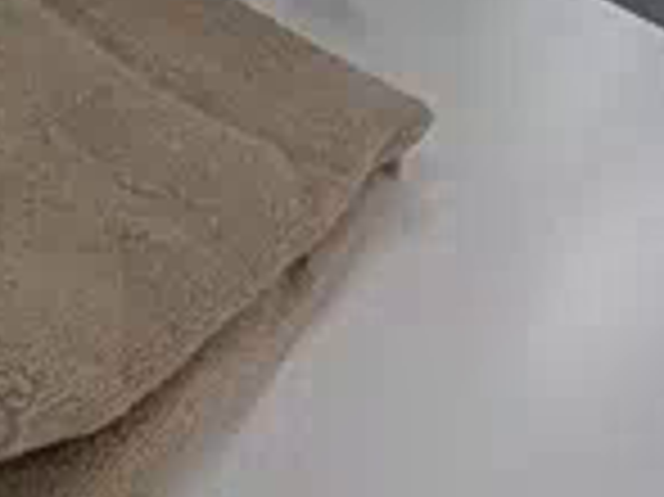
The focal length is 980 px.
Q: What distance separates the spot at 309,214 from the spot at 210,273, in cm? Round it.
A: 6cm
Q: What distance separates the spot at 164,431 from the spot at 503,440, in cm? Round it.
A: 12cm
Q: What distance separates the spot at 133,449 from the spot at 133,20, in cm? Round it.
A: 19cm
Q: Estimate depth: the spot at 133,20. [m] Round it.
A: 0.37m
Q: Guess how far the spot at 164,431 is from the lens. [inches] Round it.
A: 10in
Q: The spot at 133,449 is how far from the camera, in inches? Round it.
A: 9in
